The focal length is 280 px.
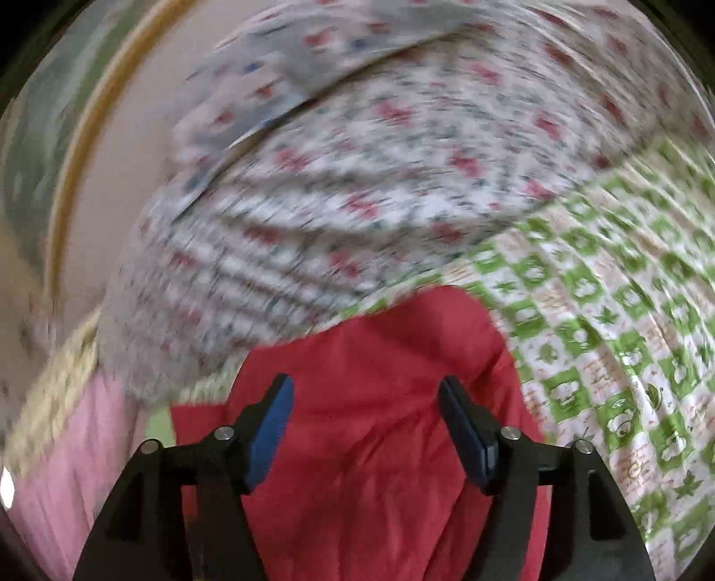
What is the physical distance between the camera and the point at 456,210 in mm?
305

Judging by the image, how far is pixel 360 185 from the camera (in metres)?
0.315

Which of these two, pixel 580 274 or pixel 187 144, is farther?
pixel 187 144

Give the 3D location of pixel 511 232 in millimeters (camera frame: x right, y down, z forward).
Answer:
(186, -91, 294)

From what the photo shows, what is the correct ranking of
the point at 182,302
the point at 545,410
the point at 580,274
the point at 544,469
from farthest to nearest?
the point at 182,302 → the point at 580,274 → the point at 545,410 → the point at 544,469

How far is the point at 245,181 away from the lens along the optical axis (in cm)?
31.7

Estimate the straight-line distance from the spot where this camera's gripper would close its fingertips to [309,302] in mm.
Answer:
278

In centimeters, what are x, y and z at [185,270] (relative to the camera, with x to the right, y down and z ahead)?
(-27.0, -5.6, 35.7)

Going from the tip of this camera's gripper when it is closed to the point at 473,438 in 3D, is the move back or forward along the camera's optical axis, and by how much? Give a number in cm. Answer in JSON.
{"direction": "back", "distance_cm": 5.5}

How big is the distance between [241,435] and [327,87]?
0.380 m

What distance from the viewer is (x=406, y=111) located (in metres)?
0.276

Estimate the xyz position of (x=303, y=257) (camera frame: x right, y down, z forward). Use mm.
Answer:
(-77, -65, 356)

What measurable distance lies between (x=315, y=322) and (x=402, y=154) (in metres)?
0.265

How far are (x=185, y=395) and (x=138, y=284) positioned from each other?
11.31 inches

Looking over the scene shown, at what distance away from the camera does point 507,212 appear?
0.296 m

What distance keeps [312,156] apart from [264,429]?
323 millimetres

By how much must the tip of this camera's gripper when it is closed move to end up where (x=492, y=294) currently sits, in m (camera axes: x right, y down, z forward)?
(0.141, -0.049, 0.144)

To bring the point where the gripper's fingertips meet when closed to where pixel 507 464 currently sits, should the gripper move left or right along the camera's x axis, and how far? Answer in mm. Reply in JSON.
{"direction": "right", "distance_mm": 41}

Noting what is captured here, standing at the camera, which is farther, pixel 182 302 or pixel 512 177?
pixel 182 302

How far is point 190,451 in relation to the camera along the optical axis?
0.064 m

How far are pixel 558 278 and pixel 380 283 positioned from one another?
229mm

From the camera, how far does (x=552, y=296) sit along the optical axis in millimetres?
227

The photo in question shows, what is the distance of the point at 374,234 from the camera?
1.082 feet

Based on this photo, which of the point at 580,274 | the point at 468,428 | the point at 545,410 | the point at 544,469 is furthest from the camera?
the point at 580,274

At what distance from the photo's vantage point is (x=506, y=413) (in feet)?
0.536

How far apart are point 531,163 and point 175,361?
0.728 meters

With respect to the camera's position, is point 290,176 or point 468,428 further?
point 290,176
